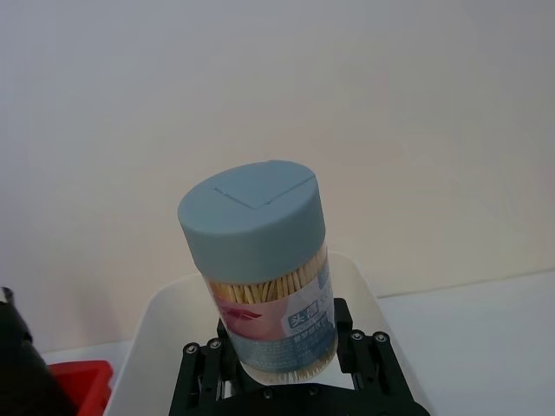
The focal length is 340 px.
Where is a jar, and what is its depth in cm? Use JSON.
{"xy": [251, 220], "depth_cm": 9.3}
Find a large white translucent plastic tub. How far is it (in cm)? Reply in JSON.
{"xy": [179, 316], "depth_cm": 33.7}
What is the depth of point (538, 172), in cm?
34.8
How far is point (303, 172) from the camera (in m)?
0.117
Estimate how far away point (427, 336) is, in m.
0.365
